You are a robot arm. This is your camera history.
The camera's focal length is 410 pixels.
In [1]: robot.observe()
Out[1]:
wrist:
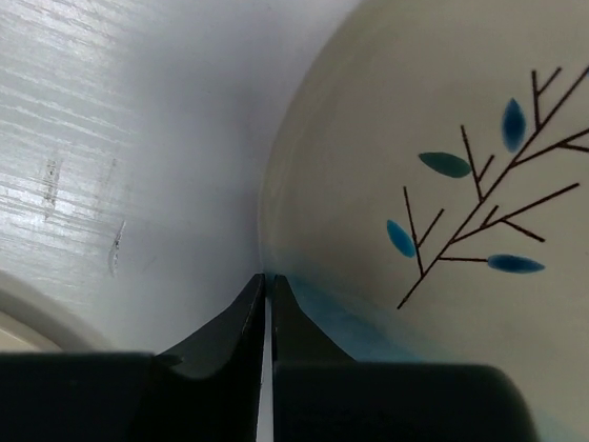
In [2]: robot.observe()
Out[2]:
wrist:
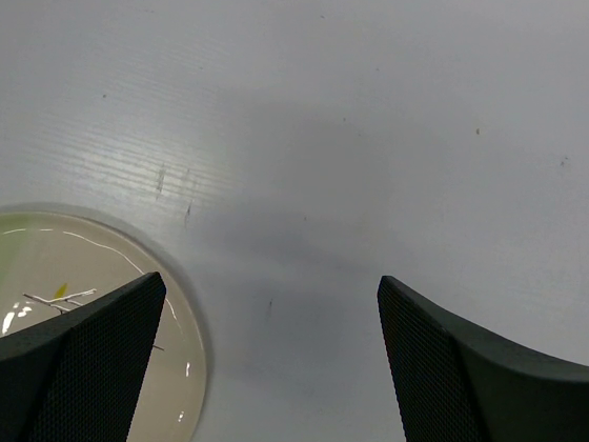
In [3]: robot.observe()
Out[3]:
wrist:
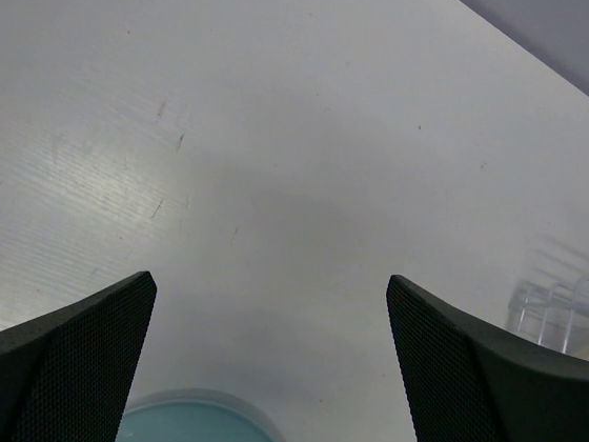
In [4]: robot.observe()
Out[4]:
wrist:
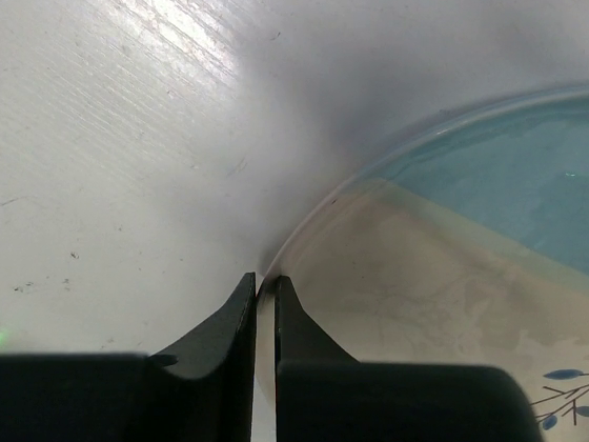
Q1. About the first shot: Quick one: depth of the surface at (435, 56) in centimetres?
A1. Approximately 13.7 centimetres.

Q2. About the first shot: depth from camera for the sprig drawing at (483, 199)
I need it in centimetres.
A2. Approximately 15.3 centimetres.

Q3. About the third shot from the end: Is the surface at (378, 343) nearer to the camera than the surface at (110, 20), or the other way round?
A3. The surface at (110, 20).

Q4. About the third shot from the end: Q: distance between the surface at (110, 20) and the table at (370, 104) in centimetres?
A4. Approximately 18.5 centimetres.

